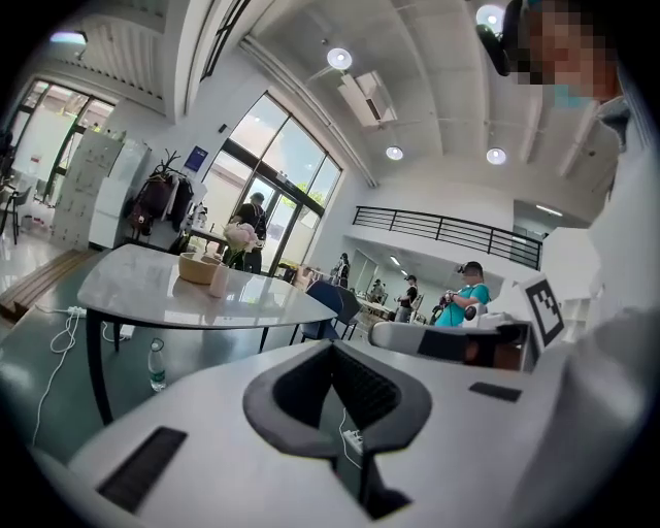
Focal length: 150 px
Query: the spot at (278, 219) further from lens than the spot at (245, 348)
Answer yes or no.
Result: Yes.
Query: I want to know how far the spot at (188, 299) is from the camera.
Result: Approx. 0.42 m.
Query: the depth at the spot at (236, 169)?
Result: Approx. 3.10 m.
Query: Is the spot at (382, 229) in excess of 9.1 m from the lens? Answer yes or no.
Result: No.
